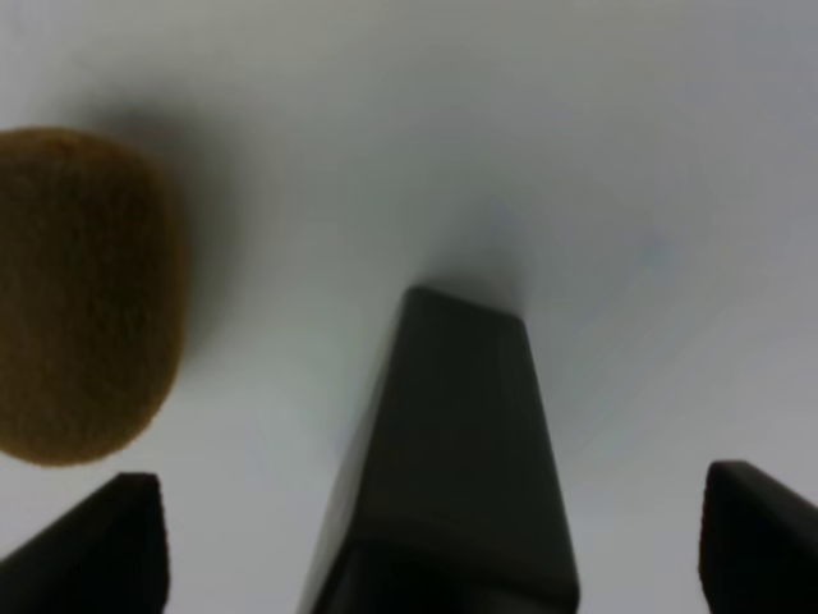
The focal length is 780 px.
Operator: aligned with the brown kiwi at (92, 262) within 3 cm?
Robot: no
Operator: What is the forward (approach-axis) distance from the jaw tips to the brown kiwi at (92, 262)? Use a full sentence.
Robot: Ignoring sideways offset, the brown kiwi at (92, 262) is ahead of the fingertips along the gripper's pointing direction by 50 mm.
